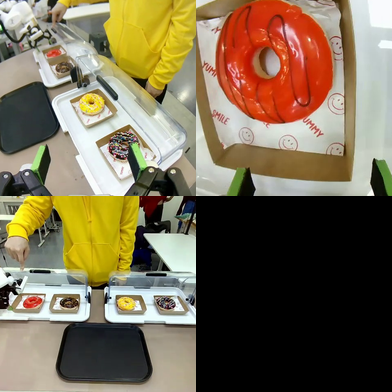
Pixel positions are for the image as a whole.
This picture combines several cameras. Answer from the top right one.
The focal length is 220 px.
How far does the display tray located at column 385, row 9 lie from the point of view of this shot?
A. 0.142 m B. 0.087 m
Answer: A. 0.142 m
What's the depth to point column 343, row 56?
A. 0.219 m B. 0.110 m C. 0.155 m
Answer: C. 0.155 m
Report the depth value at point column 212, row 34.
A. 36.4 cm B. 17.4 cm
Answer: B. 17.4 cm
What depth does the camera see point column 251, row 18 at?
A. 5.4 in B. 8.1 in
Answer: A. 5.4 in
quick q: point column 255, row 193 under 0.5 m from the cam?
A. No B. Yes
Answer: B. Yes
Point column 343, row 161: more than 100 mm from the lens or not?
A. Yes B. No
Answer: A. Yes
